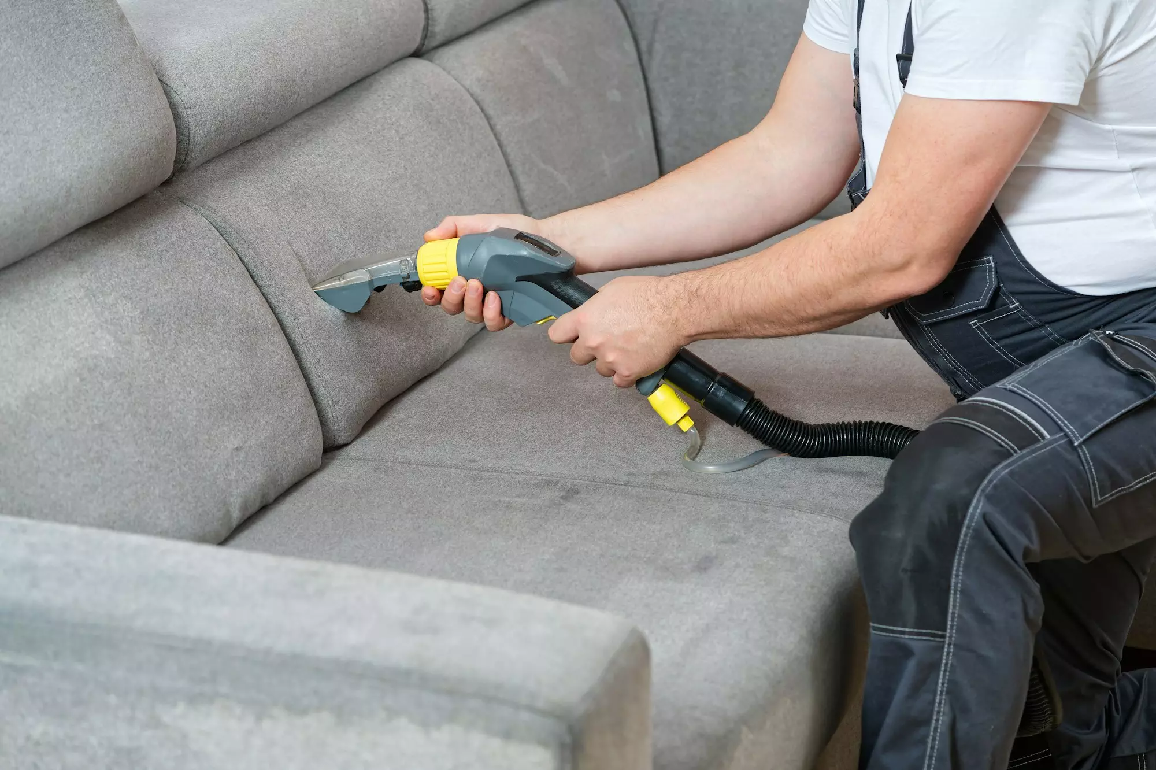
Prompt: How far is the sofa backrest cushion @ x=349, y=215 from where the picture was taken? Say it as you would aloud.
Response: One hundred eighty-one centimetres.

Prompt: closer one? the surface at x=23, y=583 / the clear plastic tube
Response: The surface at x=23, y=583.

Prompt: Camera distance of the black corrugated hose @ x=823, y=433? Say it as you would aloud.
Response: One hundred sixty-eight centimetres.

